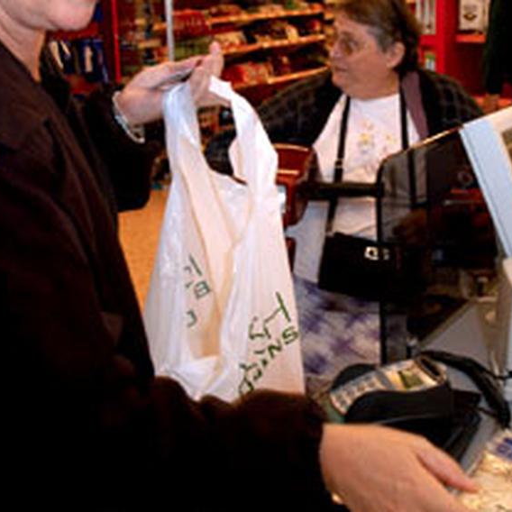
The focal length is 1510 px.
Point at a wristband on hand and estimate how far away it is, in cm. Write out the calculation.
Position in the image: (125, 123)
Opposite edges: (112, 95), (141, 143)
Size in the image = √((141 − 112)² + (143 − 95)²) = 56 px
Physical size ≈ 7.8 cm
Distance = focal length × physical size / size in the image = 1510 × 7.8 / 56 = 210.3 cm
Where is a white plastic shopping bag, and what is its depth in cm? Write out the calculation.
Position in the image: (223, 262)
Opposite edges: (212, 81), (231, 397)
Size in the image = √((231 − 212)² + (397 − 81)²) = 317 px
Physical size ≈ 44.3 cm
Distance = focal length × physical size / size in the image = 1510 × 44.3 / 317 = 211.0 cm
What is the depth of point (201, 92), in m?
2.080
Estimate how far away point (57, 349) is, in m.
1.475
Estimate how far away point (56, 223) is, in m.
1.502
